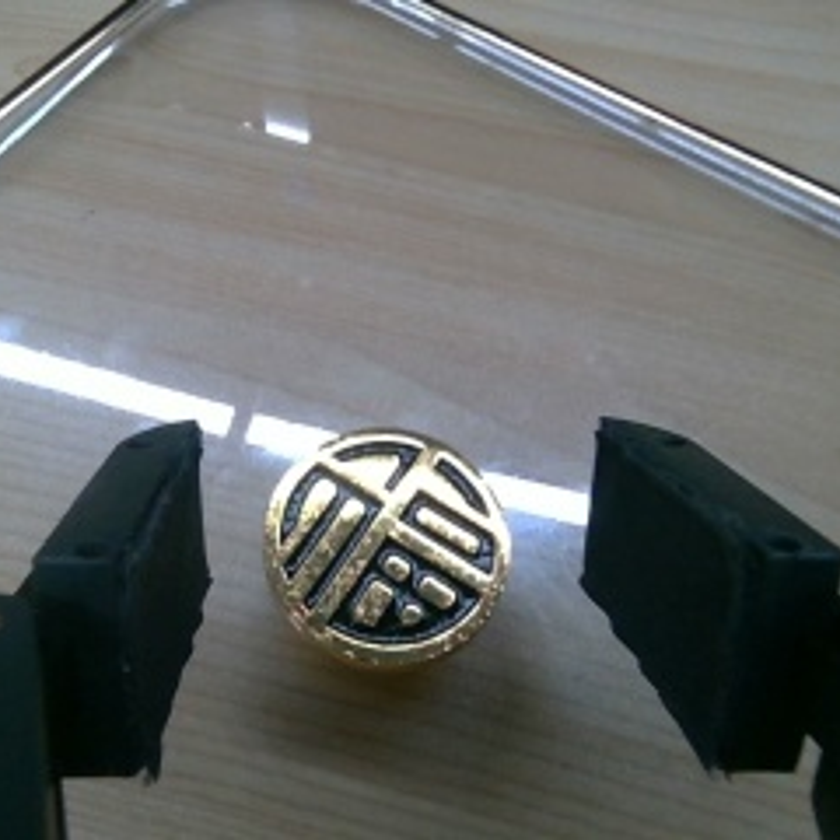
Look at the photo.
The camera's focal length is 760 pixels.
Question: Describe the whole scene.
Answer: A round gold object with a raised black-and-gold design sits between two open black gripper jaws. Around and beneath it is a clear surface with a shiny raised rim, and light wood grain shows through. Bright white reflections streak across the clear surface.

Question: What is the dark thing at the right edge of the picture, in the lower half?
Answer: A black gripper jaw.

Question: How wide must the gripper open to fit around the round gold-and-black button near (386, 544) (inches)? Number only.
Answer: 1.3

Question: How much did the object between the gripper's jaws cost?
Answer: Can't tell from the photo.

